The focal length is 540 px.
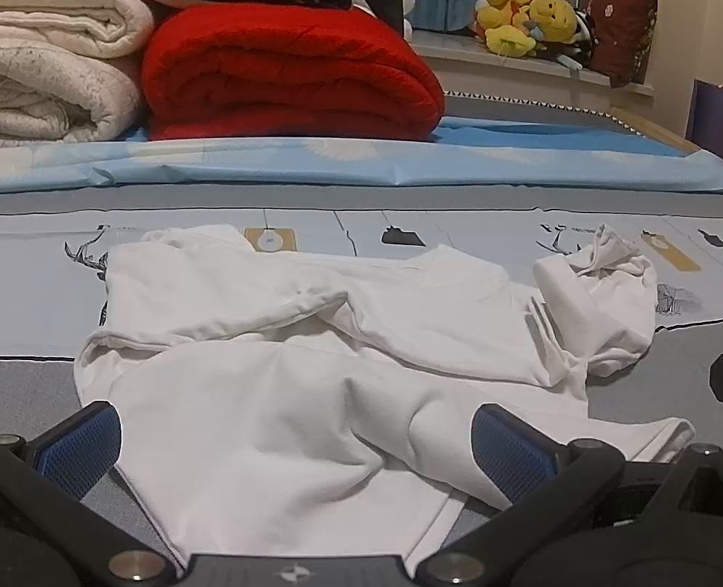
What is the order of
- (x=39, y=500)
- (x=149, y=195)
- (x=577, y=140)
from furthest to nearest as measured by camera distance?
(x=577, y=140)
(x=149, y=195)
(x=39, y=500)

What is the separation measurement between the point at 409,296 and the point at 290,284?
122 mm

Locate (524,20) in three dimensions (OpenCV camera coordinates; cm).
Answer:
(54.5, -86.4, 152.8)

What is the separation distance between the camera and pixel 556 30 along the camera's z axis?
1529mm

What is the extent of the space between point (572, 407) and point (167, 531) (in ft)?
1.087

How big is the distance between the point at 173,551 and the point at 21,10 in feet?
3.178

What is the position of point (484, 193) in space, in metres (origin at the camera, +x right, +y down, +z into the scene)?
(0.200, -0.159, 0.855)

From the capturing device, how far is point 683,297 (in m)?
0.634

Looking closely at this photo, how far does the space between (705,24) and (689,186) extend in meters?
0.905

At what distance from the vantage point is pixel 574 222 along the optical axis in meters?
0.805

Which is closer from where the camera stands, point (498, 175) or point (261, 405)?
point (261, 405)

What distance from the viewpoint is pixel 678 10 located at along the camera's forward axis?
54.90 inches

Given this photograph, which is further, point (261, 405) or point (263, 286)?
point (263, 286)

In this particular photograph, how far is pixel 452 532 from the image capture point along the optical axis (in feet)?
1.058

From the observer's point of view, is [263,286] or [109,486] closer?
[109,486]

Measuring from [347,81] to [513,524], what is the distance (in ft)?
3.132

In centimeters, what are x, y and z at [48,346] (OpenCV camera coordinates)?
(-27.6, 4.9, 42.3)

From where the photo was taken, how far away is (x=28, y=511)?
0.214 ft

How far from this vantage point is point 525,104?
1.511m

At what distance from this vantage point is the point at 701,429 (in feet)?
1.383

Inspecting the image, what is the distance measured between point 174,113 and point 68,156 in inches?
8.60

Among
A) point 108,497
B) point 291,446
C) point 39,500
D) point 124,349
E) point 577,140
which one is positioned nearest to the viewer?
point 39,500

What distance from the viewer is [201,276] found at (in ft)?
1.736
